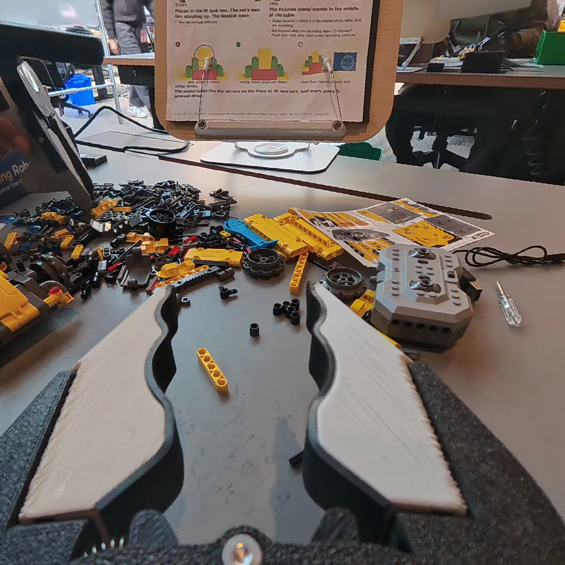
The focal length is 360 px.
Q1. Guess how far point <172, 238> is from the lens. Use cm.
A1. 40.1 centimeters

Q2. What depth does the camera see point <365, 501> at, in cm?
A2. 6.2 centimeters

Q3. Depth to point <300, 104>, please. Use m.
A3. 0.551 meters

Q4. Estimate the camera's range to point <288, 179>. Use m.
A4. 0.586 meters

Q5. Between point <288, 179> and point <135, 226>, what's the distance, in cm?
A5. 26.3 centimeters

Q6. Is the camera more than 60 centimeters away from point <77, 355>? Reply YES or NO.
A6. NO

